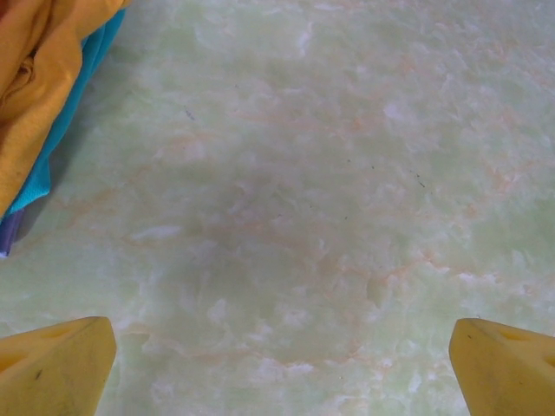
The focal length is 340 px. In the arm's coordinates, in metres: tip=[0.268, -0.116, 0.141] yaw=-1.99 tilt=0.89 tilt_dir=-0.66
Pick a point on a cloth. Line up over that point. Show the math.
Cloth: pixel (43, 32)
Where the gripper would land: (223, 322)
Offset right in the image: about -0.111 m
Offset up in the image: about 0.138 m
Image right, in the arm's axes = (cos(yaw), sin(yaw)) = (cos(-1.99), sin(-1.99)) = (-0.407, -0.913)
Image up, in the arm's axes = (-sin(yaw), cos(yaw)) = (0.913, -0.407)
Move = offset right * image right + offset up * image up = -0.111 * (-0.407, -0.913) + 0.138 * (0.913, -0.407) = (0.171, 0.045) m
New position = tip + move = (0.268, -0.116) + (0.171, 0.045) = (0.439, -0.071) m
Length of the move = sqrt(0.171^2 + 0.045^2) = 0.177 m
Lined up already (within 0.02 m)? 0.177 >= 0.02, so no
